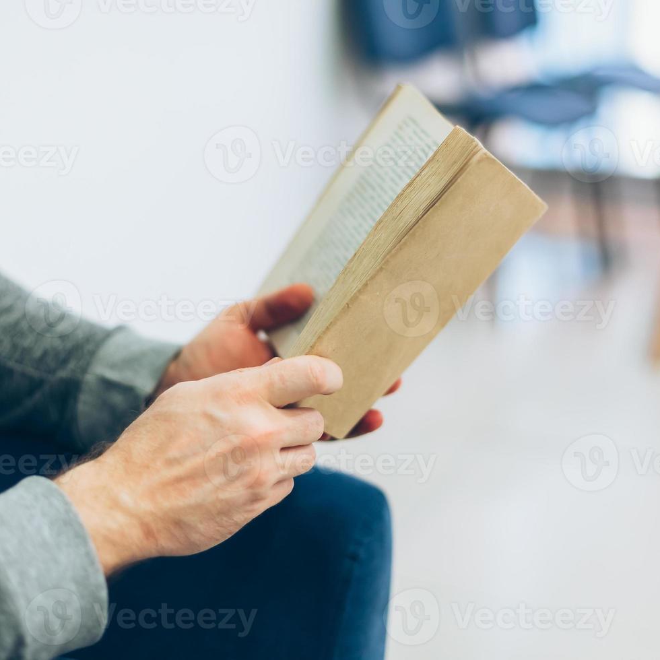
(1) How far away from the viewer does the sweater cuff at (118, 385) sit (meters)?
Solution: Approximately 0.886 m
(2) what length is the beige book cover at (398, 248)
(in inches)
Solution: Approximately 7.3 in
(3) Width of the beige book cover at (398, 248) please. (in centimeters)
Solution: Approximately 10.5 cm
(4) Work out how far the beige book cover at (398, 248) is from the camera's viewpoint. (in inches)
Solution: Approximately 27.9 in
